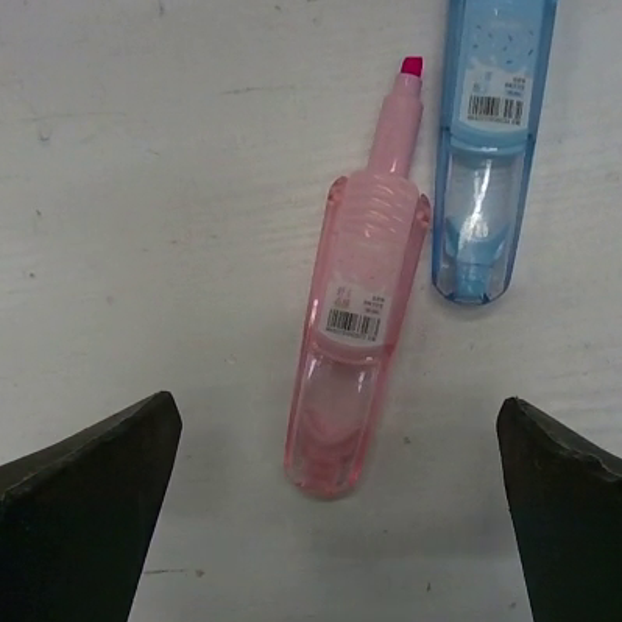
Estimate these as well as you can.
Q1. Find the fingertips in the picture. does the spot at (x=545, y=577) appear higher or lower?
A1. lower

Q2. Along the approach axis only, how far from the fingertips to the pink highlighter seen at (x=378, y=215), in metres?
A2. 0.042 m

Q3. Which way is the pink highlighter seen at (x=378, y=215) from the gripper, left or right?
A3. right

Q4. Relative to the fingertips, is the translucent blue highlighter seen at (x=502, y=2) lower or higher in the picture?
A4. higher

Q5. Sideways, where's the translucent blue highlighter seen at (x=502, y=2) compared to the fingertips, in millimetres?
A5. right: 40 mm

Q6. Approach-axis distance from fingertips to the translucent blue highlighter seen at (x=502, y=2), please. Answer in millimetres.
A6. 77 mm

